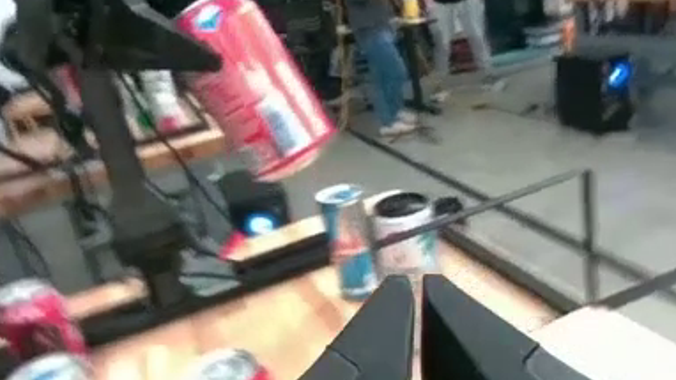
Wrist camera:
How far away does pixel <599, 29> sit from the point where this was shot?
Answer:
Approximately 9.9 feet
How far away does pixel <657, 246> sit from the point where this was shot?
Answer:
Approximately 6.7 feet
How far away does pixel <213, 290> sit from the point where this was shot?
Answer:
Approximately 2.2 feet
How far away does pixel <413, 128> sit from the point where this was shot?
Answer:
Approximately 12.0 feet
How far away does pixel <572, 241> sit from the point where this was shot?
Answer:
Approximately 7.0 feet
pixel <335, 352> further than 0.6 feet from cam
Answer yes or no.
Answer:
No
